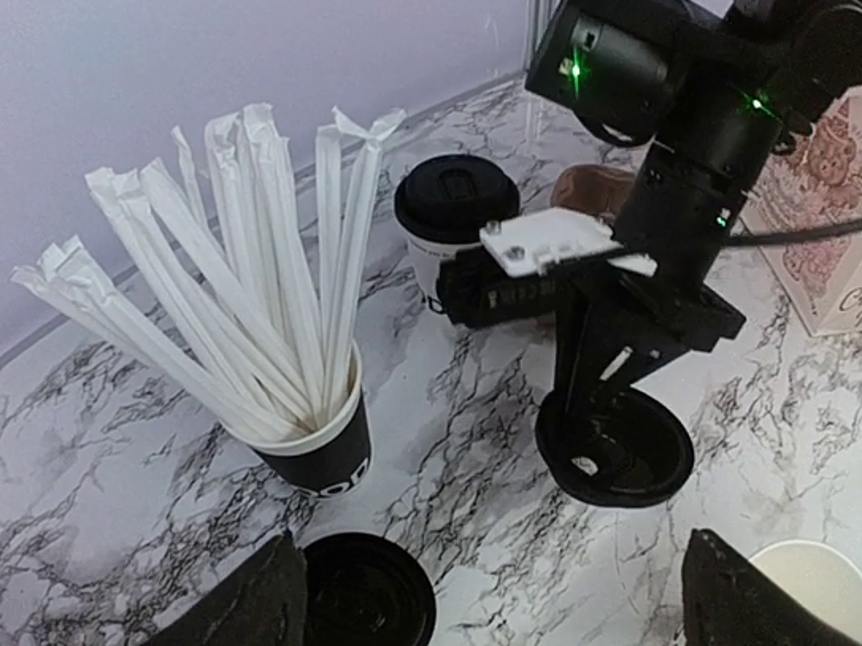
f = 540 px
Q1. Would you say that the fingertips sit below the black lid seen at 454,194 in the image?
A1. Yes.

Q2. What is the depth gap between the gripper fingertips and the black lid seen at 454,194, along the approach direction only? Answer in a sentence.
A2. The fingertips would draw even with the black lid seen at 454,194 after a forward move of 29cm.

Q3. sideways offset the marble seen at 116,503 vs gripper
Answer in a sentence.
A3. To line the gripper up with the marble seen at 116,503, it needs to move 28cm left.

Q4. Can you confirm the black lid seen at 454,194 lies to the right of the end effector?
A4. no

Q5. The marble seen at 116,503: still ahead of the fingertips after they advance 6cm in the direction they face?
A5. yes

